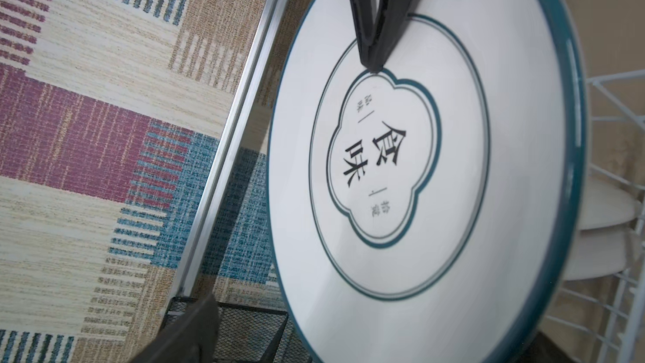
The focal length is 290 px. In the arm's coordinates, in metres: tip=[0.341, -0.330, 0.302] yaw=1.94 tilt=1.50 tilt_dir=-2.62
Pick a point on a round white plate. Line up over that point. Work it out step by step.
Round white plate: at (404, 281)
Going straight down, the gripper lands at: (419, 334)
Gap right in the image ≈ -0.001 m
Gap up in the image ≈ 0.019 m
Image right, in the arm's axes = (cos(yaw), sin(yaw)) = (cos(1.94), sin(1.94)) = (-0.361, 0.933)
Image up, in the arm's axes = (-sin(yaw), cos(yaw)) = (-0.933, -0.361)
Move = gap right × image right + gap up × image up = -0.001 × (-0.361, 0.933) + 0.019 × (-0.933, -0.361) = (-0.017, -0.008) m
Goal = tip + move = (0.341, -0.330) + (-0.017, -0.008) = (0.324, -0.338) m
Distance to move = √((-0.017)² + (-0.008)²) = 0.019 m
Lined up to begin with (within 0.02 m)? 0.019 < 0.02, so yes
